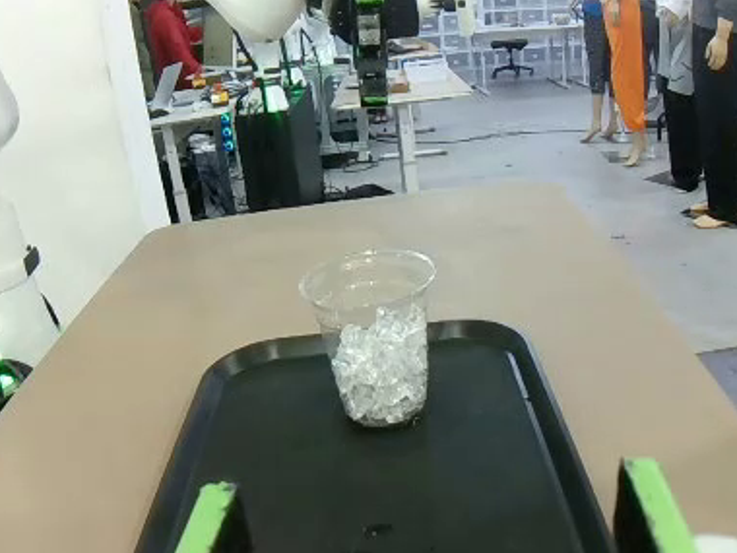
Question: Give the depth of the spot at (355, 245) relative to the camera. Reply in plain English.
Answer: Close to 80.7 centimeters.

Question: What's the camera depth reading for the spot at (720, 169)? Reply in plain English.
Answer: 297.9 centimeters from the camera.

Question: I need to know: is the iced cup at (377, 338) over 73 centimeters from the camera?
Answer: nope

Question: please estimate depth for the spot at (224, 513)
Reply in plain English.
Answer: The spot at (224, 513) sits about 12.6 centimeters away.

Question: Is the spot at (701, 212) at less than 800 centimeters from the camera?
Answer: yep

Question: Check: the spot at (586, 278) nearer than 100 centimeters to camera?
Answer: yep

